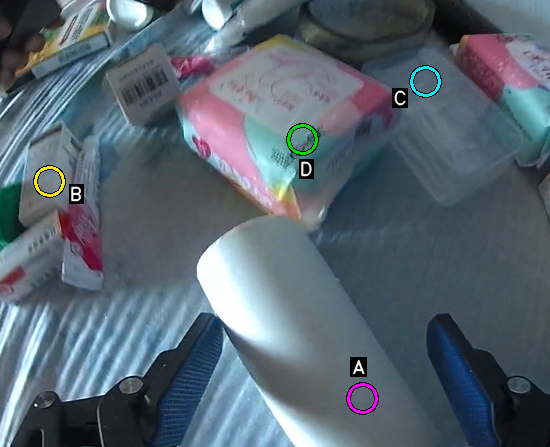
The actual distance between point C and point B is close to 22.1 cm.
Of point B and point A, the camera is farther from point B.
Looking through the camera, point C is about 16.9 cm away.
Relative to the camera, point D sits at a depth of 11.9 cm.
